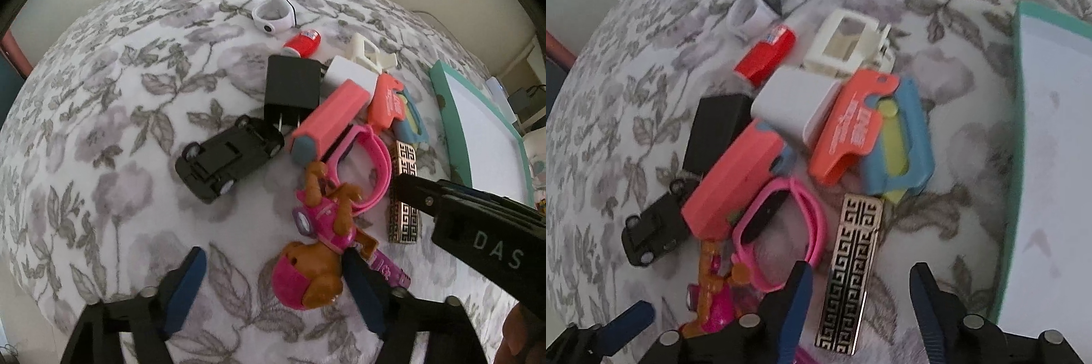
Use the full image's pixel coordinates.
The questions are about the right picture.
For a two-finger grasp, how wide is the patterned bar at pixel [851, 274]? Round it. 2 cm
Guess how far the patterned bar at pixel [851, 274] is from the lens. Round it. 13 cm
